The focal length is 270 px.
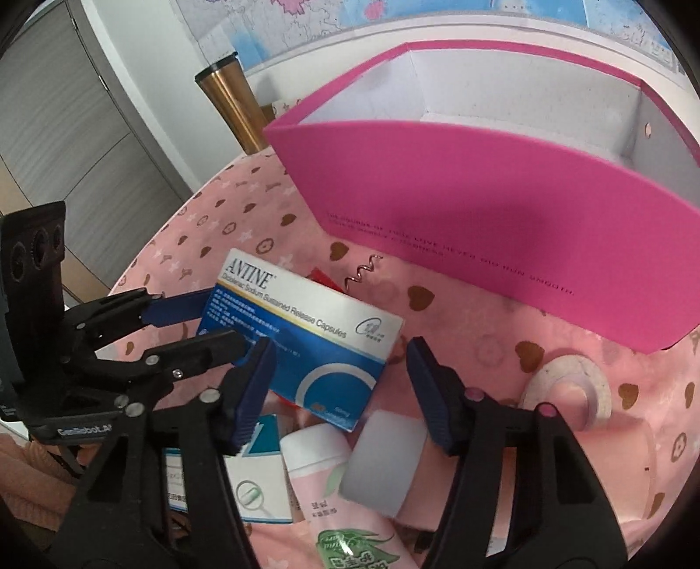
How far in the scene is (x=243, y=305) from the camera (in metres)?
0.139

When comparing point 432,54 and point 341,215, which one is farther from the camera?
point 432,54

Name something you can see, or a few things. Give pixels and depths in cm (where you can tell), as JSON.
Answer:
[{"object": "white roll", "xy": [385, 460], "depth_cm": 7.3}, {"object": "metal spiral", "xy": [363, 274], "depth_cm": 19.0}, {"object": "pink bottle", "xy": [324, 482], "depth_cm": 9.0}, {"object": "tape ring", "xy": [569, 390]}, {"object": "open pink storage box", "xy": [481, 197], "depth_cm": 9.8}]

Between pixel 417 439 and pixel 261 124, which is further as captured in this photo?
pixel 261 124

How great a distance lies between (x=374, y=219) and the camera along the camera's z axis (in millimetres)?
164

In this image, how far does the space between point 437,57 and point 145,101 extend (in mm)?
1342

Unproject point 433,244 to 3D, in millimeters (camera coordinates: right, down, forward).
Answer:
(54, -17, 148)

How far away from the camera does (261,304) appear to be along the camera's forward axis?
5.34 inches

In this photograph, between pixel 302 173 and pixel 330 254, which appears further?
pixel 330 254

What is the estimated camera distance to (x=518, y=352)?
120 mm

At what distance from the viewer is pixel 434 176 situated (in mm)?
106

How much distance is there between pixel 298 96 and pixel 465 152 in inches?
17.52

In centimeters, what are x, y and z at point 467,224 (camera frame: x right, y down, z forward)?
(6.1, -2.4, 11.7)

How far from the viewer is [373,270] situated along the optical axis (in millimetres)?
189

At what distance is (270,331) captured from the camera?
0.131 metres

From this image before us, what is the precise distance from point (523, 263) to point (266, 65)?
1.841ft

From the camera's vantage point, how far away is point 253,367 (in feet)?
0.293

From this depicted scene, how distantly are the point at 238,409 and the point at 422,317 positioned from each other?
0.119 meters
